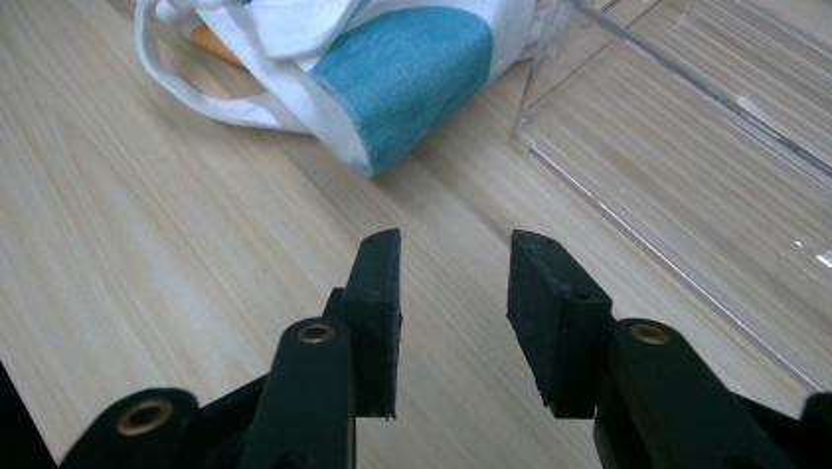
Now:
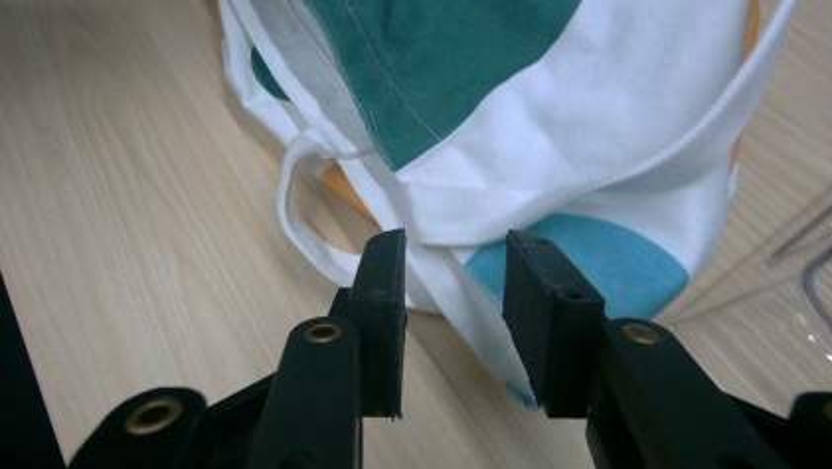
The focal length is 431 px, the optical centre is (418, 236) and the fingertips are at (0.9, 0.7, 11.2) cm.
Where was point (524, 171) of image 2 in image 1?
out of view
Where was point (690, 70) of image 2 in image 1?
out of view
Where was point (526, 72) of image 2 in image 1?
out of view
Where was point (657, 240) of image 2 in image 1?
[465, 6]
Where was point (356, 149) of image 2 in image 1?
out of view
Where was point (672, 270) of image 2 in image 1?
[476, 26]
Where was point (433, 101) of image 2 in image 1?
out of view
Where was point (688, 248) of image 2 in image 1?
[489, 5]
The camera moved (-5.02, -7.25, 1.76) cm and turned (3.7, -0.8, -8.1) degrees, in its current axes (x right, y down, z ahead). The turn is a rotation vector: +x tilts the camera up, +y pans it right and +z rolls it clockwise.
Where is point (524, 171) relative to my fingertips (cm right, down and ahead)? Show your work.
Same point in image 1: out of view, so can't triangulate
Depth ≈ 16.8 cm
Right of the camera = (x - centre x) · depth / focal length = (524 - 418) · 16.8 / 431 = 4.1 cm
Down from the camera = (y - centre y) · depth / focal length = (171 - 236) · 16.8 / 431 = -2.5 cm
From the fingertips = (right, down, depth) - fingertips = (4.1, -2.5, 16.8) - (0.9, 0.7, 11.2) = (3.2, -3.2, 5.6) cm
Would the fingertips close on that exact spot? no
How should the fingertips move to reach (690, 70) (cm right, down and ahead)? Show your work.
Same point in image 1: out of view, so can't triangulate
Depth ≈ 14.6 cm
Right of the camera = (x - centre x) · depth / focal length = (690 - 418) · 14.6 / 431 = 9.2 cm
Down from the camera = (y - centre y) · depth / focal length = (70 - 236) · 14.6 / 431 = -5.6 cm
From the fingertips = (right, down, depth) - fingertips = (9.2, -5.6, 14.6) - (0.9, 0.7, 11.2) = (8.3, -6.3, 3.4) cm
Would the fingertips close on that exact spot? no
